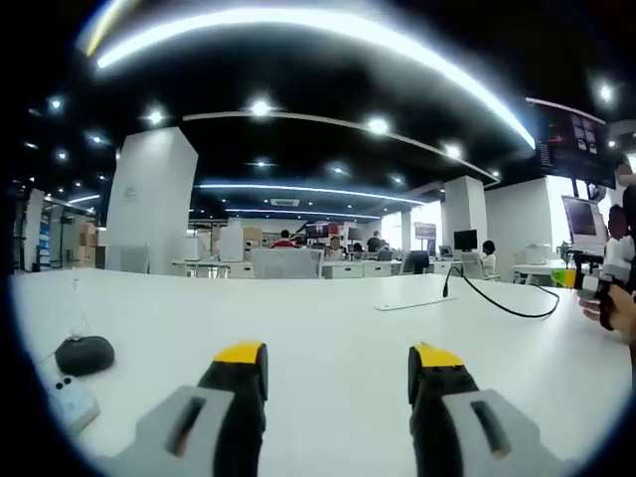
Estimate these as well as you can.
> Going by depth from the camera, is pixel [222, 220] the nearer one relative to pixel [470, 224]?
no
> Is pixel [390, 318] more than 100 centimetres from where the picture was taken?
no
> Give me the depth of pixel [446, 166]. No need to be exact.
400 centimetres
> If I'm looking through this camera, how far away is pixel [368, 211]? No need to be exact.
592 centimetres
